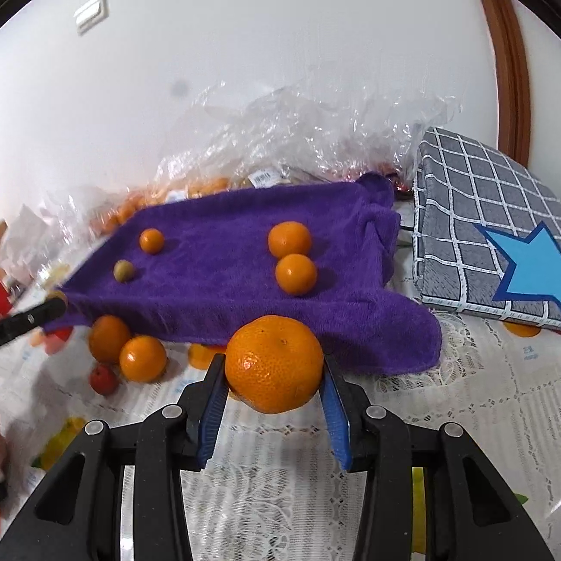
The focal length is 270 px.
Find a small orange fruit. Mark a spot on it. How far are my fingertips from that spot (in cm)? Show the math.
Where the fingertips would meet: at (274, 366), depth: about 12.9 cm
Small orange fruit: at (274, 357), depth: about 10.1 cm
Forward = object depth - fingertip depth = 10.1 - 12.9 = -2.8 cm
Right of the fingertips: about 0.0 cm
Down from the fingertips: about -1.2 cm
Total distance = sqrt(forward^2 + right^2 + down^2) = sqrt((-2.8)^2 + 0.0^2 + (-1.2)^2) = 3.0 cm
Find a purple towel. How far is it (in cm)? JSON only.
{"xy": [212, 281], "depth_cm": 24.3}
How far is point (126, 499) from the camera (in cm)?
10.5
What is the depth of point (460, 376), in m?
0.128
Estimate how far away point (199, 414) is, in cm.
7.6
